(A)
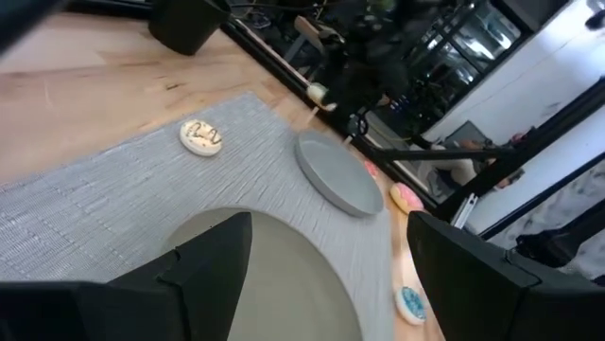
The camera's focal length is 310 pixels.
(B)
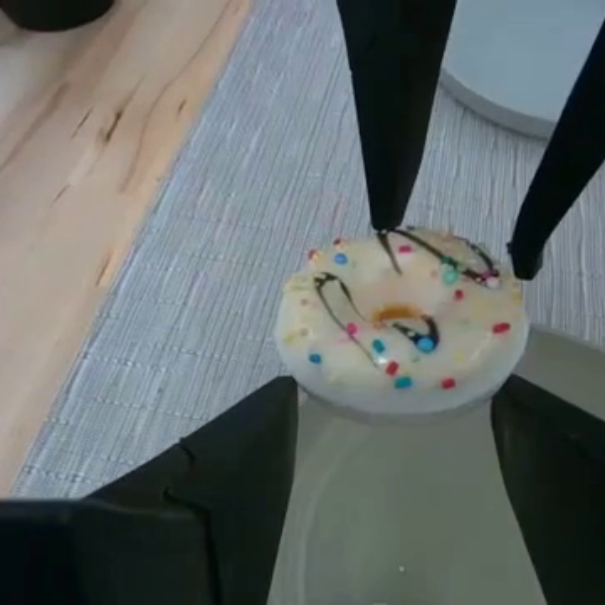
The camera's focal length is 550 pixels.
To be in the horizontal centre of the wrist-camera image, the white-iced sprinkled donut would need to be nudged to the left.
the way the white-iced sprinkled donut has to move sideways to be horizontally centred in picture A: right.
